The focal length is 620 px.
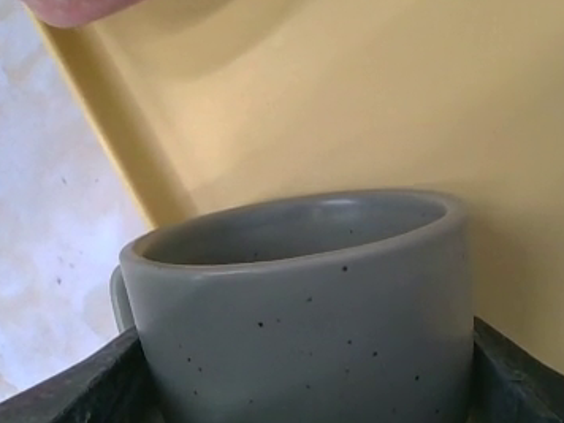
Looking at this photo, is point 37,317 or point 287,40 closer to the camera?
point 287,40

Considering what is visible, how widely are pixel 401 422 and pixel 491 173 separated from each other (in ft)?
0.235

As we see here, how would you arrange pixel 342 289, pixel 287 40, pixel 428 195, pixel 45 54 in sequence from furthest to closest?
pixel 45 54, pixel 287 40, pixel 428 195, pixel 342 289

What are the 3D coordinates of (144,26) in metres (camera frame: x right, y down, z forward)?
(-0.036, -0.049, 0.169)

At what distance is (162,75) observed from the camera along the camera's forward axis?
0.168 meters

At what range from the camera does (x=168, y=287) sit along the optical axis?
0.098 meters

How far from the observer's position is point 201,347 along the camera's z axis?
3.80 inches

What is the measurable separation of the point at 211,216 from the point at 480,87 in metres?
0.070

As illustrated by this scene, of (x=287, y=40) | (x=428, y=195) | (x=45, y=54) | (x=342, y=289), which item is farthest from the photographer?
(x=45, y=54)

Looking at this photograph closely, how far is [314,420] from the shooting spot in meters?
0.094

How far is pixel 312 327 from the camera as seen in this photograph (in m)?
0.091

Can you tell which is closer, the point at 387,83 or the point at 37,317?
the point at 387,83

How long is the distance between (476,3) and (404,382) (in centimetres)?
9.4

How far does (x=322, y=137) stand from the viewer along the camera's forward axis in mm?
157

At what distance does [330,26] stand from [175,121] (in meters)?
0.047

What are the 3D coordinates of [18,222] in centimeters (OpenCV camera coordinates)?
(-7.6, 0.3, 18.6)

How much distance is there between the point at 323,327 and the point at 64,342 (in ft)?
0.388

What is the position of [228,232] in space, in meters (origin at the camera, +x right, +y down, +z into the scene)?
(-0.012, 0.005, 0.146)

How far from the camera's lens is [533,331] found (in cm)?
14.4

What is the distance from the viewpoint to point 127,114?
0.556 feet

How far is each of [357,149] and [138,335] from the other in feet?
0.228

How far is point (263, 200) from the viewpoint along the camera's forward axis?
0.531 feet

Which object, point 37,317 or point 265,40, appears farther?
point 37,317
